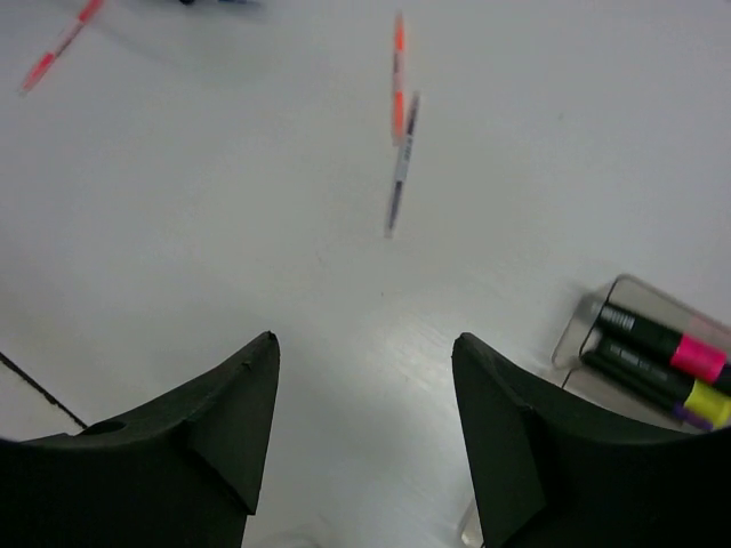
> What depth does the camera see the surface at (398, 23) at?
From the viewpoint of this photo, the surface at (398, 23) is 463 mm away.
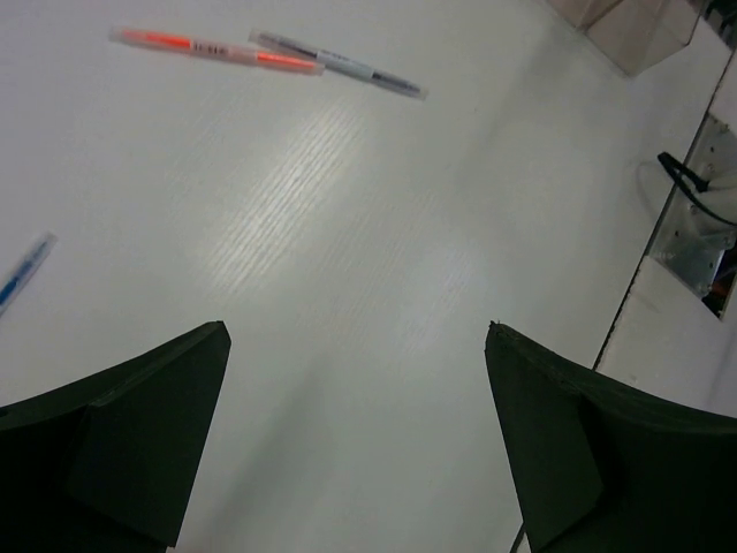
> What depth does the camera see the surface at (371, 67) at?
From the viewpoint of this photo, the surface at (371, 67) is 379 mm away.
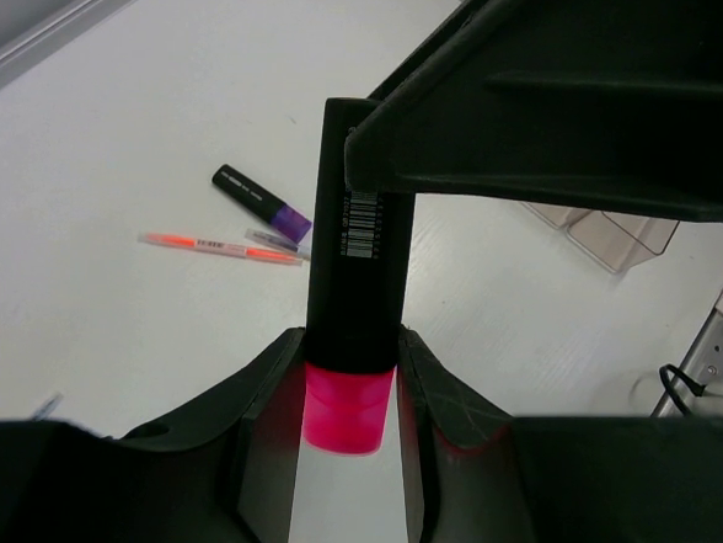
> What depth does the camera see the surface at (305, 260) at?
From the viewpoint of this photo, the surface at (305, 260) is 471 mm away.
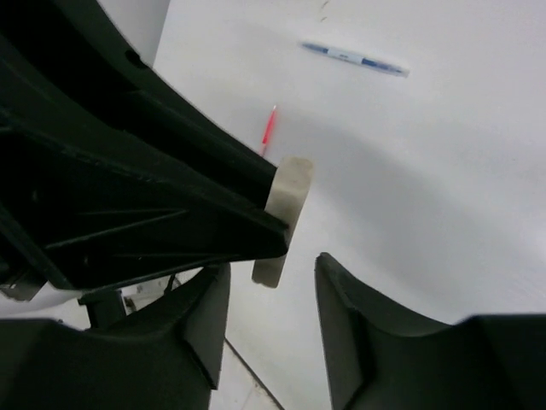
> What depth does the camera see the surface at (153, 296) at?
From the viewpoint of this photo, the surface at (153, 296) is 571 mm away.
